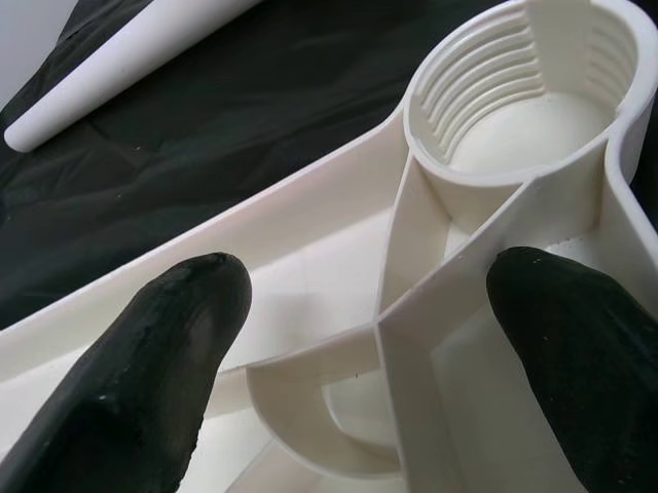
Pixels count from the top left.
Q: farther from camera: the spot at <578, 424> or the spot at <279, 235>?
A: spot at <279, 235>
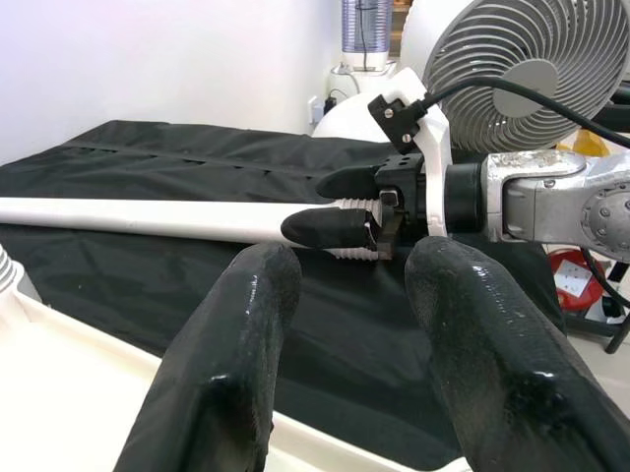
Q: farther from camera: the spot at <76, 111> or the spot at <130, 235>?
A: spot at <76, 111>
